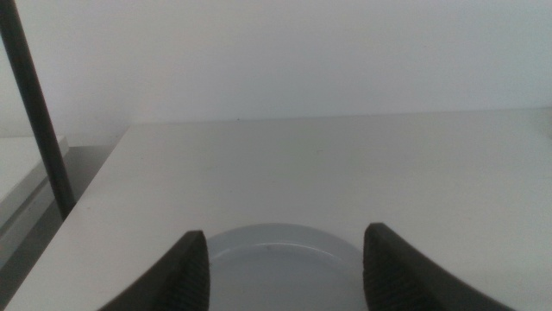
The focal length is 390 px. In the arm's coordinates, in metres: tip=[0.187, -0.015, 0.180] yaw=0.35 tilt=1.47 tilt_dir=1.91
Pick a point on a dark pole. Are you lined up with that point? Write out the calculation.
Dark pole: pixel (39, 112)
Where the gripper would land if lowered straight down: below the image
Offset right in the image ≈ -0.240 m
Offset up in the image ≈ 0.284 m
Image right, in the arm's axes = (cos(yaw), sin(yaw)) = (cos(0.35), sin(0.35)) = (0.939, 0.343)
Image up, in the arm's axes = (-sin(yaw), cos(yaw)) = (-0.343, 0.939)
Move = offset right · image right + offset up · image up = -0.240 · (0.939, 0.343) + 0.284 · (-0.343, 0.939) = (-0.323, 0.184) m
New position = tip + move = (0.187, -0.015) + (-0.323, 0.184) = (-0.136, 0.169) m
Length of the move = √((-0.323)² + 0.184²) = 0.372 m
Lined up (within 0.02 m)? 0.372 ≥ 0.02, so no
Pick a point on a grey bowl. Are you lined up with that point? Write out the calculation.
Grey bowl: pixel (276, 258)
Where the gripper would land if lowered straight down: below the image
Offset right in the image ≈ 0.001 m
Offset up in the image ≈ 0.183 m
Image right, in the arm's axes = (cos(yaw), sin(yaw)) = (cos(0.35), sin(0.35)) = (0.939, 0.343)
Image up, in the arm's axes = (-sin(yaw), cos(yaw)) = (-0.343, 0.939)
Move = offset right · image right + offset up · image up = 0.001 · (0.939, 0.343) + 0.183 · (-0.343, 0.939) = (-0.062, 0.172) m
New position = tip + move = (0.187, -0.015) + (-0.062, 0.172) = (0.125, 0.157) m
Length of the move = √((-0.062)² + 0.172²) = 0.183 m
Lined up (within 0.02 m)? 0.183 ≥ 0.02, so no
